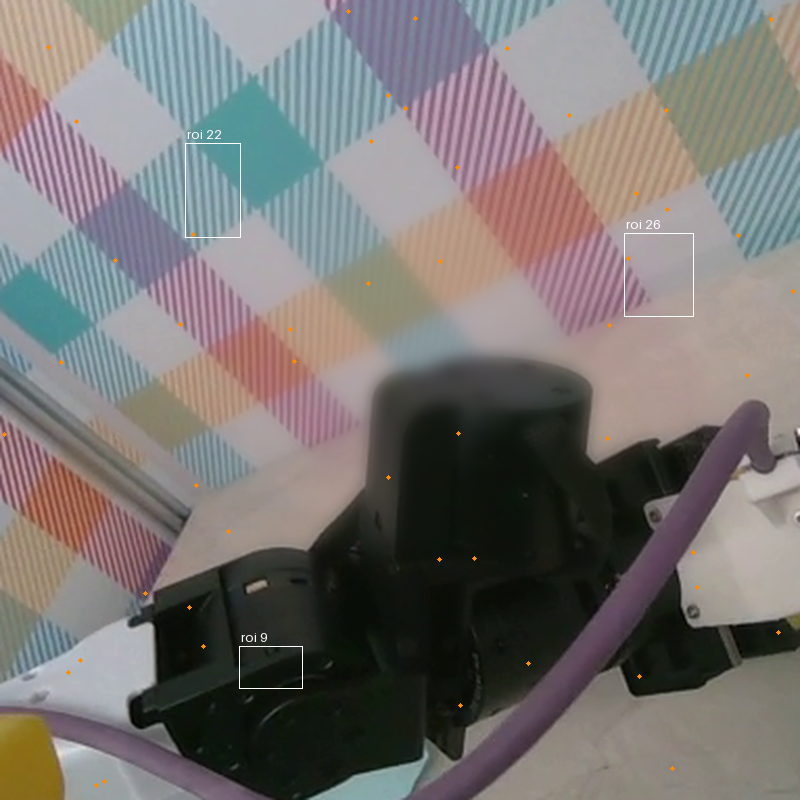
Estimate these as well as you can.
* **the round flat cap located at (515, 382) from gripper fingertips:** 188 mm
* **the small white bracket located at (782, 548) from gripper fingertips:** 230 mm
